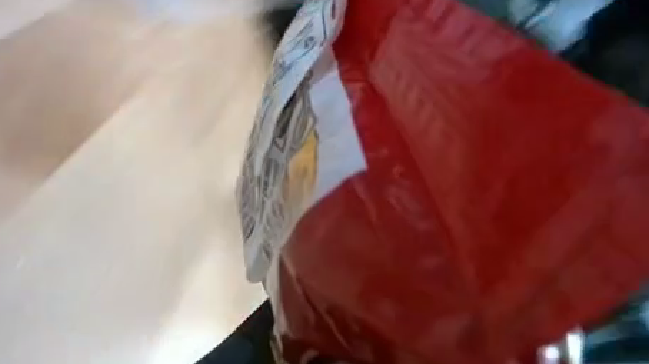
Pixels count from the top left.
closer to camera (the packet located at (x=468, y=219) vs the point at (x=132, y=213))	packet located at (x=468, y=219)
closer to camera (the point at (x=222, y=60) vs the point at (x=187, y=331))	point at (x=187, y=331)
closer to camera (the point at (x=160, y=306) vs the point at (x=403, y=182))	point at (x=403, y=182)
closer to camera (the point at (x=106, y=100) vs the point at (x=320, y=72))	point at (x=320, y=72)
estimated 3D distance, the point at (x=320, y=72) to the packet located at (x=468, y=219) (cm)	4.2
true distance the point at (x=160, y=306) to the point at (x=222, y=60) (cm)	17.7
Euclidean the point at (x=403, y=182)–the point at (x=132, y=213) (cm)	17.7
